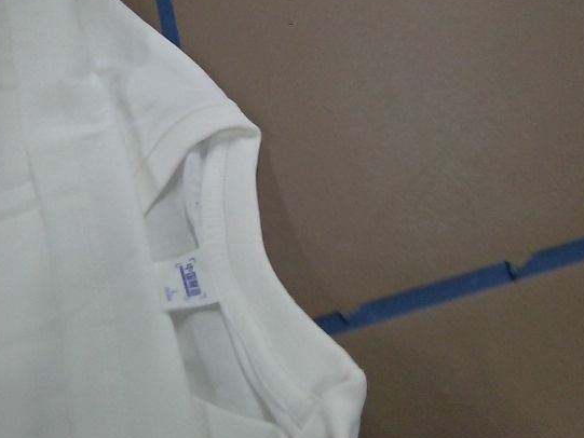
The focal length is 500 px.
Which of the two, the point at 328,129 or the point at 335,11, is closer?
the point at 328,129

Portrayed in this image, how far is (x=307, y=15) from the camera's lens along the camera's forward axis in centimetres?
30.6

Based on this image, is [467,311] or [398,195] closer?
[467,311]

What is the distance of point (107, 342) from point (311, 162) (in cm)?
13.1

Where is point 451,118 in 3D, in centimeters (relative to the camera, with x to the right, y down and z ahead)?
(8.4, -5.3, 25.9)

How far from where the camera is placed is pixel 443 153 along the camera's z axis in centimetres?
25.0

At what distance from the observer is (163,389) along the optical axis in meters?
0.215

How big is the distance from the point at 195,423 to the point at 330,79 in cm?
19.0

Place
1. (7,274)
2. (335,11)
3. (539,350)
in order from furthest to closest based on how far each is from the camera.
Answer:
(335,11)
(7,274)
(539,350)

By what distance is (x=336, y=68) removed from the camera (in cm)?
28.5

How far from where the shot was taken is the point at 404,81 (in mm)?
273

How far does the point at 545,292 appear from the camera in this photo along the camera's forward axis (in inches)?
8.37

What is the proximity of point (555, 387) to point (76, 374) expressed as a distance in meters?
0.204

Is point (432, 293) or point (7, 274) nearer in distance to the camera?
point (432, 293)

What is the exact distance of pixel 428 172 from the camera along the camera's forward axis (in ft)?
0.810

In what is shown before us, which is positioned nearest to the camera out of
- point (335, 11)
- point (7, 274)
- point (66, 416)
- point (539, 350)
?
point (539, 350)

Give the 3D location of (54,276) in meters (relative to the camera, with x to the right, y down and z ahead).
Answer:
(-0.117, 0.028, 0.249)

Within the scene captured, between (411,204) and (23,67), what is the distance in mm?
238

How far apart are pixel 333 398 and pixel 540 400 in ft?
0.277

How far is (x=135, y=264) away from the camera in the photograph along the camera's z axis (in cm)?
24.0

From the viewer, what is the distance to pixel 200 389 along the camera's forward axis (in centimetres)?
21.8

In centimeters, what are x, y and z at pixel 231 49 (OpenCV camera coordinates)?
(-3.7, -10.4, 30.3)

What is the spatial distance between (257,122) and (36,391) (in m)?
0.172
